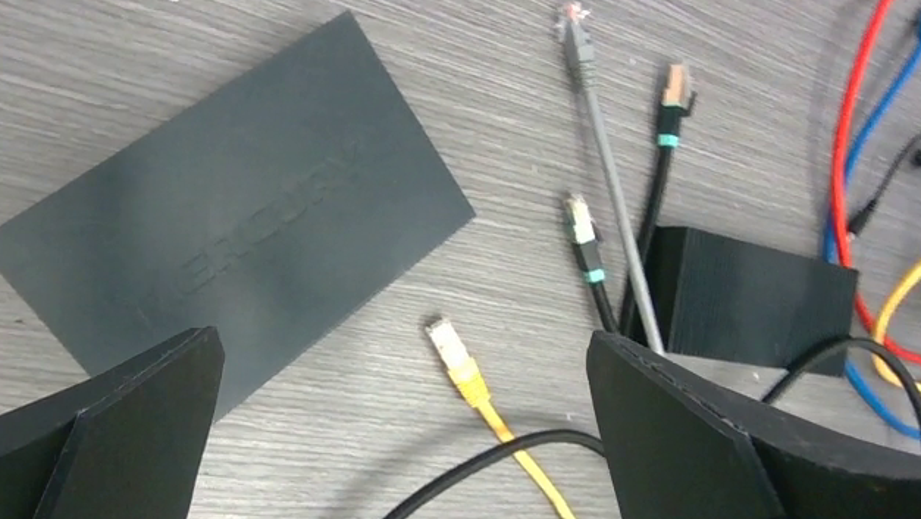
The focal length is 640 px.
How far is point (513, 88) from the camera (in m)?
0.31
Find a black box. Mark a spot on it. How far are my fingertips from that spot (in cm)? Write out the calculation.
Where the fingertips would meet: pixel (400, 348), depth ~ 14.9 cm
Black box: pixel (754, 302), depth ~ 34.5 cm
Ahead = object depth - fingertip depth = 34.5 - 14.9 = 19.6 cm
Right of the fingertips ~ 19.0 cm
Down from the fingertips ~ -0.1 cm
Distance = sqrt(ahead**2 + right**2 + down**2) = sqrt(19.6**2 + 19.0**2 + (-0.1)**2) = 27.3 cm
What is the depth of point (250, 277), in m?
0.24
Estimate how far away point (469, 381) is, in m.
0.30
